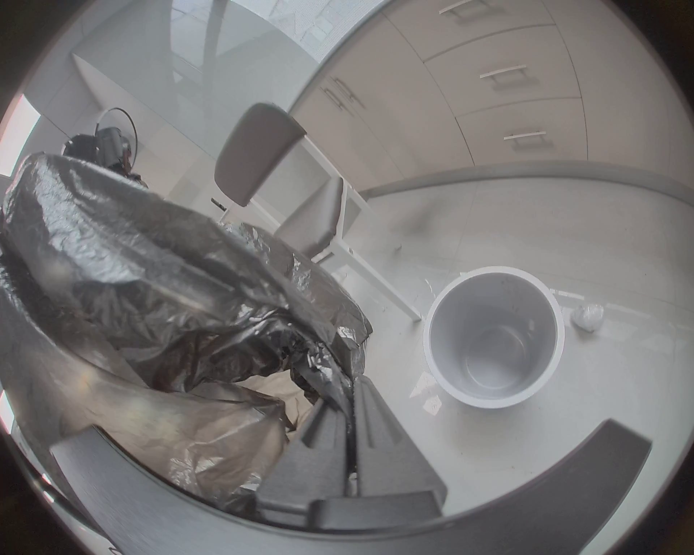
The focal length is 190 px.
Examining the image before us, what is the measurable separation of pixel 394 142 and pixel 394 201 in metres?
0.39

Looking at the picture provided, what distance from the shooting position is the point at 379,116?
0.64 m

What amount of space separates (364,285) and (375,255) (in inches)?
6.79

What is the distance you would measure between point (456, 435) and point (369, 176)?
1.23m

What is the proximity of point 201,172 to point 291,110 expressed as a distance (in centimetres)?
192.4

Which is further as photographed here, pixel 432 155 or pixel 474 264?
pixel 432 155

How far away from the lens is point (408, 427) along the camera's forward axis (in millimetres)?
426

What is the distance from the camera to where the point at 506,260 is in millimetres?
481

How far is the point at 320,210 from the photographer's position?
42.8 cm

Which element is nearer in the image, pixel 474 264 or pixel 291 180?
pixel 474 264

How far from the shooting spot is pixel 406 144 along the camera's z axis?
2.320 ft

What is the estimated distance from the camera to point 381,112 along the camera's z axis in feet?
2.02

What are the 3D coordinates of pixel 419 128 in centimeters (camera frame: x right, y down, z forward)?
(29.4, -60.3, 60.4)

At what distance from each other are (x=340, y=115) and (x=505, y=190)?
81.0 cm

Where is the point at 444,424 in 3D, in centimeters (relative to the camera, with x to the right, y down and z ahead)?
(25.4, 37.9, 37.4)

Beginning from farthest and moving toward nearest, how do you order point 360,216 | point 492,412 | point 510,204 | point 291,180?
point 360,216, point 291,180, point 510,204, point 492,412

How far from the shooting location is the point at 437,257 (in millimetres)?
680

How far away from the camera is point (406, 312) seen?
55.9 cm

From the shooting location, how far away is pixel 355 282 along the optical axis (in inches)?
36.90

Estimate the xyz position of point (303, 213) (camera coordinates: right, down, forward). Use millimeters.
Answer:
(-131, -192, 537)

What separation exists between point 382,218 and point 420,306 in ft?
2.08

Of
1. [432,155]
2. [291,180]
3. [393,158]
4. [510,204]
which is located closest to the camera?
[510,204]

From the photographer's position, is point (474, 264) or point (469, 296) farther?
point (474, 264)
